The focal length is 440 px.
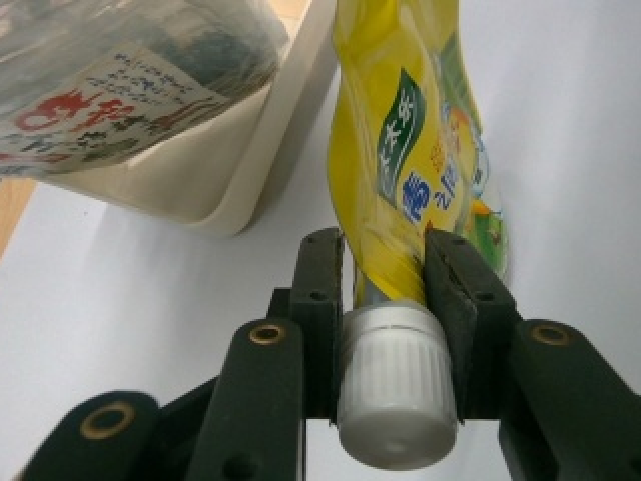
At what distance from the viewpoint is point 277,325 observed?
7.7 cm

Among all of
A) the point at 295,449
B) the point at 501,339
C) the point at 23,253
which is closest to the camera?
the point at 295,449

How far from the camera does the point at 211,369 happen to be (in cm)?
28.8

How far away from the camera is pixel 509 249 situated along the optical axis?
25.3 cm

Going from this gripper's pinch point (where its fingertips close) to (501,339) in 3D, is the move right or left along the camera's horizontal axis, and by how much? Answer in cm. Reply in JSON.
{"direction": "right", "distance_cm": 1.8}

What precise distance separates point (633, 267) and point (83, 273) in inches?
14.54

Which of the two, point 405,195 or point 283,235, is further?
point 283,235

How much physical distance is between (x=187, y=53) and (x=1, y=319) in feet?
0.95

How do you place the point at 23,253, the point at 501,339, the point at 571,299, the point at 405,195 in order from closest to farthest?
the point at 501,339
the point at 405,195
the point at 571,299
the point at 23,253

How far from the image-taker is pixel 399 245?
0.10 m

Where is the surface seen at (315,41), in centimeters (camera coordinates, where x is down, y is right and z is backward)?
(-14.2, -0.3, -30.8)

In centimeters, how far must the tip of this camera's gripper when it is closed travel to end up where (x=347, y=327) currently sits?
2.7

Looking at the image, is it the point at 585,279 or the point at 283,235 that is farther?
the point at 283,235

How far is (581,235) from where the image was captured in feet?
0.80

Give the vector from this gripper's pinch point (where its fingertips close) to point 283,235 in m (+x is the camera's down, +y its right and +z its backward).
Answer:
(-0.011, -0.039, -0.185)

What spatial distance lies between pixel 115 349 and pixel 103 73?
0.21 metres

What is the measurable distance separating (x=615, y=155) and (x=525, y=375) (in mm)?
243

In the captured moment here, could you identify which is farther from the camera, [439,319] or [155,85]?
[155,85]

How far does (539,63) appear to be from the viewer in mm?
275

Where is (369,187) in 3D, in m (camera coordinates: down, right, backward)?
(-0.011, 0.011, -0.093)

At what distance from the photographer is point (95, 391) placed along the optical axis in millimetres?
309

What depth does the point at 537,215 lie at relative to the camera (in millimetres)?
253

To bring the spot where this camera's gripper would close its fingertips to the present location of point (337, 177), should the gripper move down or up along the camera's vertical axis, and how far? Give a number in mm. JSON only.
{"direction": "up", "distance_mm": 21}

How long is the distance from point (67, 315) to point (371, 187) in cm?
31.9

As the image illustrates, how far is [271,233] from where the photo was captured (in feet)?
0.99

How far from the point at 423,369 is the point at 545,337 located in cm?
2.2

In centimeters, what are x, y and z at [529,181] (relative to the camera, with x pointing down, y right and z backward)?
(-3.6, 12.8, -25.9)
